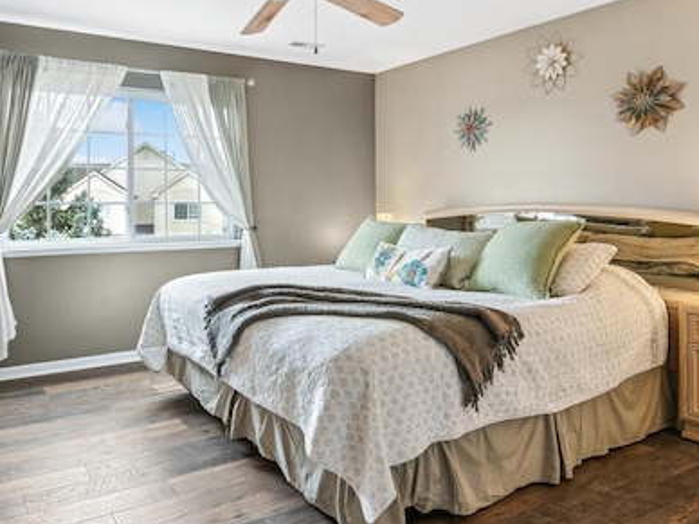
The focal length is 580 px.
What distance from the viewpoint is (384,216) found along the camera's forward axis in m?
5.13

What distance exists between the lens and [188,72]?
169 inches

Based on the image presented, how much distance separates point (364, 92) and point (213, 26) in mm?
1955

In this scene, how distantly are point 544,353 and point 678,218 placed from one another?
4.67 ft

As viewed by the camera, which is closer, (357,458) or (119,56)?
(357,458)

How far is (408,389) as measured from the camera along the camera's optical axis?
7.05 ft

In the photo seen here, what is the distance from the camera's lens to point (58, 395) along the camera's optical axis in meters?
3.47

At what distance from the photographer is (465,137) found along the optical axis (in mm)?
4735

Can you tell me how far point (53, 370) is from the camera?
3872mm

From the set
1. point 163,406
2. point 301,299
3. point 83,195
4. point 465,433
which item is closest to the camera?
point 465,433

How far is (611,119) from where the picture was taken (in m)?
3.87

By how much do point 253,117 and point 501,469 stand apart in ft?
10.8

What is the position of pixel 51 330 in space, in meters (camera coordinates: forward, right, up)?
(3.86, -2.10, -0.49)

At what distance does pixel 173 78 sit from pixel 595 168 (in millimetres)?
2997

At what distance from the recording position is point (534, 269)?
10.6 ft

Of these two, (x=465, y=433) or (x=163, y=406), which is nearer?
(x=465, y=433)

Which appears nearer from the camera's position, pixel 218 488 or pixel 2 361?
pixel 218 488

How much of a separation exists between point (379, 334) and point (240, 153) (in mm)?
2769

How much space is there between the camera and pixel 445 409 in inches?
89.3

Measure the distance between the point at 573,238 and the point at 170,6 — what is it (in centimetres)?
272

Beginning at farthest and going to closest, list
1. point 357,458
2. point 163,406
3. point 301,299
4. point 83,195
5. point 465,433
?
point 83,195
point 163,406
point 301,299
point 465,433
point 357,458

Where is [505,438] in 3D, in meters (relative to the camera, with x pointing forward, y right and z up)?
(2.54, 0.61, -0.71)

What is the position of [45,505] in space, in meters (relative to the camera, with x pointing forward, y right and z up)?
(2.24, -1.22, -0.98)
